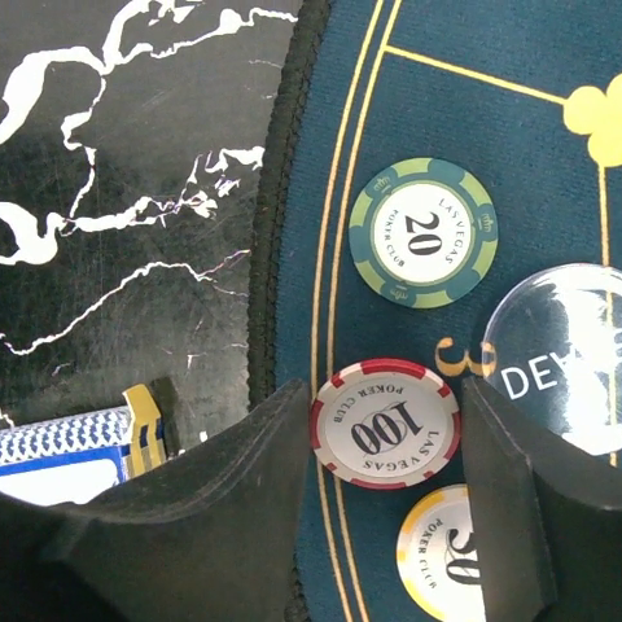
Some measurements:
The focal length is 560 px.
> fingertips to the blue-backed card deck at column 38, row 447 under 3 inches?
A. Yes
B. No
B. No
